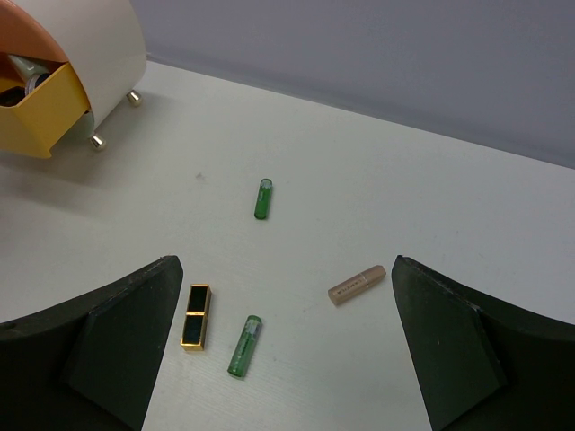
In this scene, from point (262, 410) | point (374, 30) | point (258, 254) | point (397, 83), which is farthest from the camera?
point (397, 83)

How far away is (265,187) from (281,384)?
0.899ft

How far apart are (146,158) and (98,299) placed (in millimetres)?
536

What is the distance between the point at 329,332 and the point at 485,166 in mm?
404

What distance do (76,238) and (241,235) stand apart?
23.0 centimetres

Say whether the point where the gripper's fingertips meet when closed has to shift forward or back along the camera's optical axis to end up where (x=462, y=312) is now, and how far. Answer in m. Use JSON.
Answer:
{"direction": "back", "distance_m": 0.061}

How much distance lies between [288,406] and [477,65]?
570mm

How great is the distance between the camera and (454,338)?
0.304 ft

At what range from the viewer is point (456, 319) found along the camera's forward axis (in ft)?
0.300

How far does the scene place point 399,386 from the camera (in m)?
0.390

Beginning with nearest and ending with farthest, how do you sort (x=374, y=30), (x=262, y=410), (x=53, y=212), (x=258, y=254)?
(x=262, y=410), (x=258, y=254), (x=53, y=212), (x=374, y=30)

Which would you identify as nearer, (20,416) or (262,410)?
(20,416)

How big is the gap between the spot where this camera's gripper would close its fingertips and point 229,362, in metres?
0.299

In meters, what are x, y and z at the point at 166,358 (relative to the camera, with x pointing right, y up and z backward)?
(-0.134, -0.165, -0.401)

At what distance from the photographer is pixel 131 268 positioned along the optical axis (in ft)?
1.533

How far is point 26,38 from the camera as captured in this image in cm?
42.7

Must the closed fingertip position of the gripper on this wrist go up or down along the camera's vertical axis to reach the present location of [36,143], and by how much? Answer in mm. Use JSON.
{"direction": "up", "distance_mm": 108}

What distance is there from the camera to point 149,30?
29.54 inches

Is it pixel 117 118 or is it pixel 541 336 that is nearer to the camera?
pixel 541 336

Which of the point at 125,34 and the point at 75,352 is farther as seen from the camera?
the point at 125,34

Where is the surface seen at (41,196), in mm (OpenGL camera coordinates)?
(-370, 28, -534)

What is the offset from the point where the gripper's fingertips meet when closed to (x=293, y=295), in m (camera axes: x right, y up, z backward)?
(0.011, -0.083, -0.302)

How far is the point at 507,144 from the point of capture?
2.112ft

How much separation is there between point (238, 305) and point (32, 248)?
0.980ft

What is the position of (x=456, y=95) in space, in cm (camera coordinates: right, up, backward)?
(30.1, 20.7, -61.3)

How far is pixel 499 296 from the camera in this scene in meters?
0.457

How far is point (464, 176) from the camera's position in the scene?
0.583 m
